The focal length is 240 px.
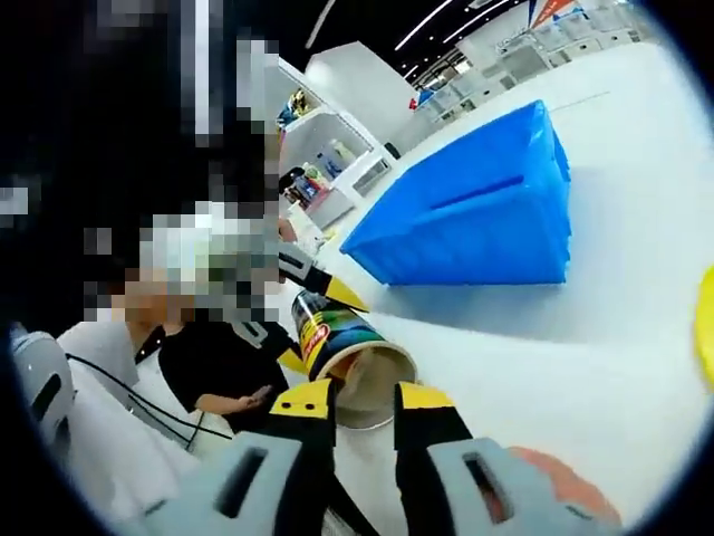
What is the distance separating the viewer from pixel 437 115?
218.0 centimetres

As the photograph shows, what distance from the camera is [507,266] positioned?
0.134 metres

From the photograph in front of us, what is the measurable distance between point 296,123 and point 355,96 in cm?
187.3

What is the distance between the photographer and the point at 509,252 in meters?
0.123

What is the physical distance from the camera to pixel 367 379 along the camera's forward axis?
0.529 ft

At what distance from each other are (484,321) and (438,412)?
9.2cm

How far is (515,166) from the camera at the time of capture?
0.675 ft

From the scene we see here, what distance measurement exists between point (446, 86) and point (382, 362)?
2725 millimetres

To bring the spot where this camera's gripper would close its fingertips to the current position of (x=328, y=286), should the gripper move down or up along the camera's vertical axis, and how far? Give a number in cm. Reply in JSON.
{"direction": "up", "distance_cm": 3.9}

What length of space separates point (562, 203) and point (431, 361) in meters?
0.148

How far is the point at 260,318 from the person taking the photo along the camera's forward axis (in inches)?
8.19

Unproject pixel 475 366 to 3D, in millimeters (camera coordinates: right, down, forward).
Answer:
(65, 60, 127)

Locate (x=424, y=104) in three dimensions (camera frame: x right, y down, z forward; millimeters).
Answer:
(617, -1868, 2149)

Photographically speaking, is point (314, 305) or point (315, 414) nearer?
point (315, 414)

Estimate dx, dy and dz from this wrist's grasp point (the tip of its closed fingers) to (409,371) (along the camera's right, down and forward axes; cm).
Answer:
(1.5, 1.3, 1.8)

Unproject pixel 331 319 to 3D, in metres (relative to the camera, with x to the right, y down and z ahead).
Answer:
(-0.029, 0.039, 0.176)

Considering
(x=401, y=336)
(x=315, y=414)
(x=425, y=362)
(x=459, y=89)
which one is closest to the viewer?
(x=315, y=414)

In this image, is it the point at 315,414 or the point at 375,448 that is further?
the point at 375,448

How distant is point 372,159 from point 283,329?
44.06 inches

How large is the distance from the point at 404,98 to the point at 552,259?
10.866 ft

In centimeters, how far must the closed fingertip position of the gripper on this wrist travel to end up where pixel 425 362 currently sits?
4.7

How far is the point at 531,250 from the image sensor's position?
109 mm

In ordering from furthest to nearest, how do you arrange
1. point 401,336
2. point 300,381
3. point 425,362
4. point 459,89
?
point 459,89 → point 300,381 → point 401,336 → point 425,362

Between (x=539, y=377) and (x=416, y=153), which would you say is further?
(x=416, y=153)

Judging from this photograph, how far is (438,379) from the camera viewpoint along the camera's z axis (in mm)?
142

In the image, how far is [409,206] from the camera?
12.61 inches

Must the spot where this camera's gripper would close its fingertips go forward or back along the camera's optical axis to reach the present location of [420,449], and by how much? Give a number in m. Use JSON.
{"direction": "back", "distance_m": 0.069}
